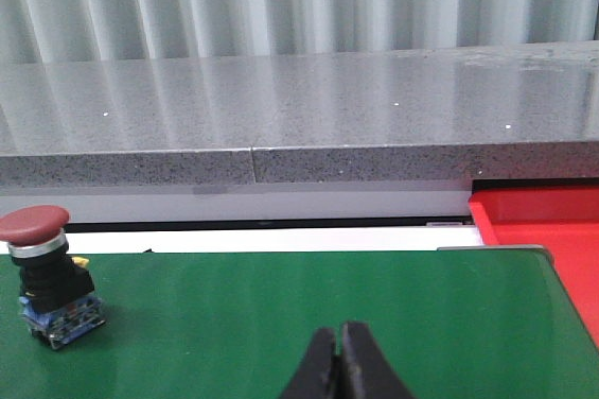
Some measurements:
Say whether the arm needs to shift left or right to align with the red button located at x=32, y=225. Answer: left
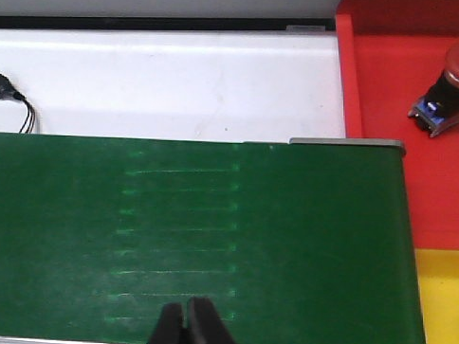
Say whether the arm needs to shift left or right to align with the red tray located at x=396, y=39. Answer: right
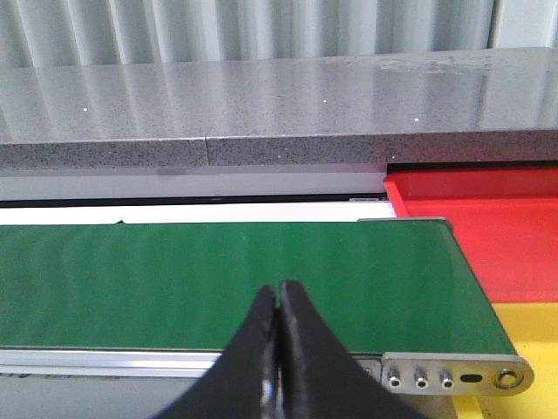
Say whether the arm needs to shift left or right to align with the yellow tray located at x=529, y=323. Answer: right
